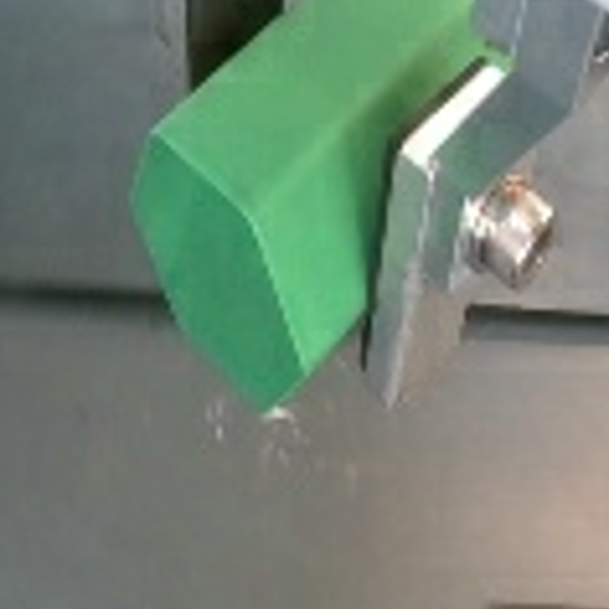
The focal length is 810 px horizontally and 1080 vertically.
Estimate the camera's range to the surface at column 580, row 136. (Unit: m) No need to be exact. 0.36 meters
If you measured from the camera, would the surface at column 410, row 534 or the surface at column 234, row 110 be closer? The surface at column 234, row 110
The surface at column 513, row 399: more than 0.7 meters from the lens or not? No
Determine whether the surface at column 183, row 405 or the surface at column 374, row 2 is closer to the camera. The surface at column 374, row 2
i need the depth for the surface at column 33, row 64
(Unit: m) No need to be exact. 0.35 meters
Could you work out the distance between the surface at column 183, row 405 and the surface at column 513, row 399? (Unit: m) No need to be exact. 0.14 meters
